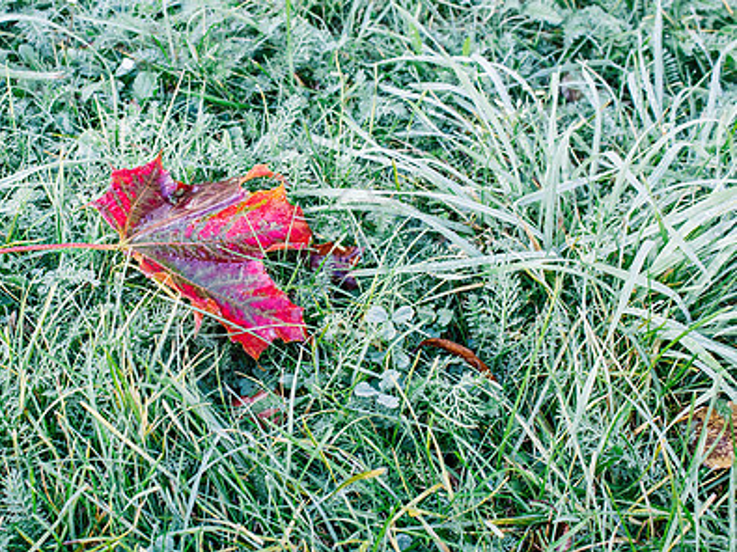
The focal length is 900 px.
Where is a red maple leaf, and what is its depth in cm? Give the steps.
Location: (211, 245)
Edges: (114, 172), (303, 319)
Apparent size = √((303 − 114)² + (319 − 172)²) = 239 px
Real size ≈ 11.1 cm
Depth = focal length × real size ÷ apparent size = 900 × 11.1 ÷ 239 = 41.8 cm
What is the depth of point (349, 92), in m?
0.525
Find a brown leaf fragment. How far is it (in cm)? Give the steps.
Location: (459, 353)
Edges: (428, 338), (495, 379)
Apparent size = √((495 − 428)² + (379 − 338)²) = 79 px
Real size ≈ 3.8 cm
Depth = focal length × real size ÷ apparent size = 900 × 3.8 ÷ 79 = 43.3 cm
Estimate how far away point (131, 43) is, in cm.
54.4
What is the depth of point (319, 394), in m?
0.413
